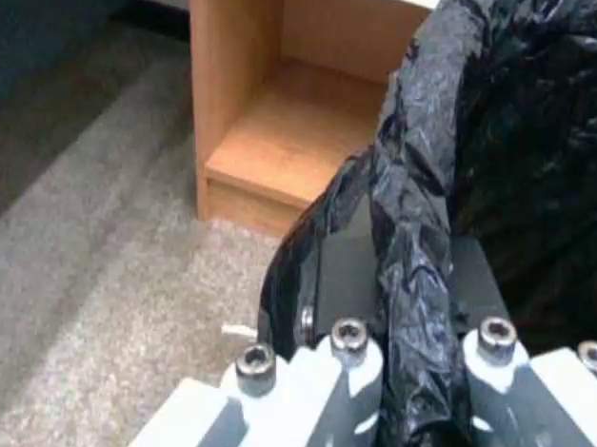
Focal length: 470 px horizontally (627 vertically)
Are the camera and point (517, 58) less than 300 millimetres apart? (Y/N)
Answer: Y
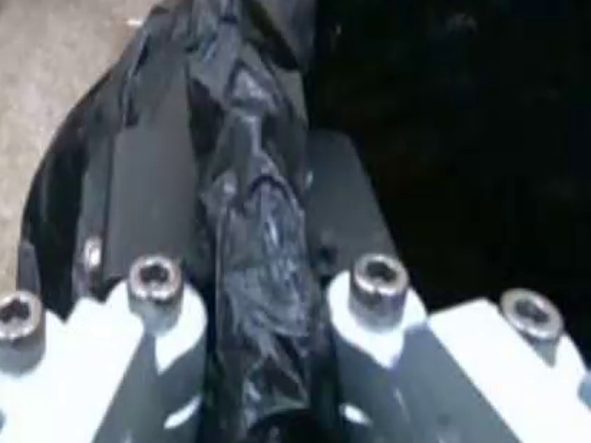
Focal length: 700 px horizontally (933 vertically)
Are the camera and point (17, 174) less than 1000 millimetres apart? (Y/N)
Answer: Y
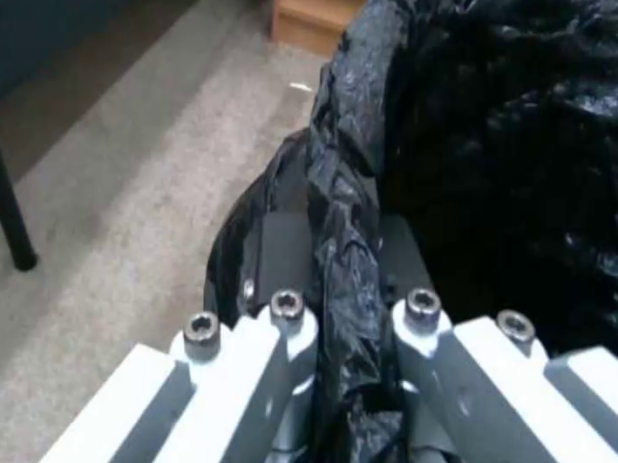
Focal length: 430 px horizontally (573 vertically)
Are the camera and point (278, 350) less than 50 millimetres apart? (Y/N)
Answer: N
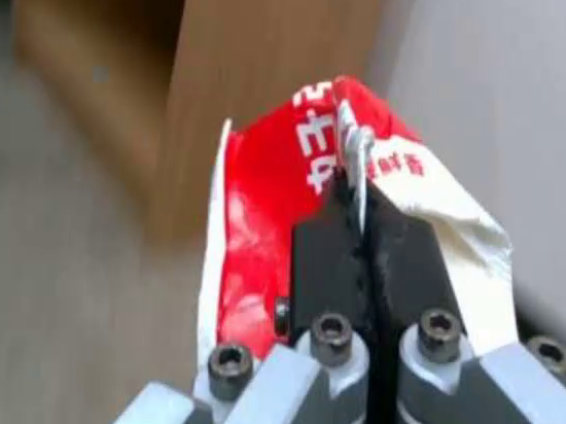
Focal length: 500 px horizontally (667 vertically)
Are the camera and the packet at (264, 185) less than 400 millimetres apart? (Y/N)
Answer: Y
